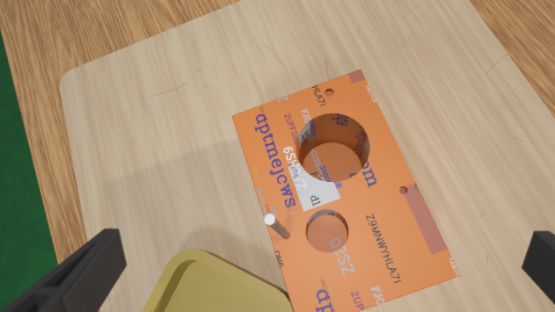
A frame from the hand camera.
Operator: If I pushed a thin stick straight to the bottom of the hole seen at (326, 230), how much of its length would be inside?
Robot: Around 0.8 inches.
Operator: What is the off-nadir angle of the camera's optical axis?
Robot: Around 20°.
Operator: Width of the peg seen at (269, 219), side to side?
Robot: Around 0.2 inches.
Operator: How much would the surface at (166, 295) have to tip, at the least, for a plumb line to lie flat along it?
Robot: Around 2°.
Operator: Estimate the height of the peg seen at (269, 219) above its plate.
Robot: Around 2.4 inches.
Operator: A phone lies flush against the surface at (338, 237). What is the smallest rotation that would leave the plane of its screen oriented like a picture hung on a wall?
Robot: Around 90°.
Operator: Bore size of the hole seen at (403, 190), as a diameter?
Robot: Around 0.2 inches.
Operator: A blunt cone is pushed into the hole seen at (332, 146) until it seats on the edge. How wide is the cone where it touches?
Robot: Around 1.8 inches.
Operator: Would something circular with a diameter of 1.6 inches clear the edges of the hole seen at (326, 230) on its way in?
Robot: Nope.
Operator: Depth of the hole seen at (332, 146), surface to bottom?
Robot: Around 2.0 inches.
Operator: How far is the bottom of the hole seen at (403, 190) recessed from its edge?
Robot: Around 0.2 inches.
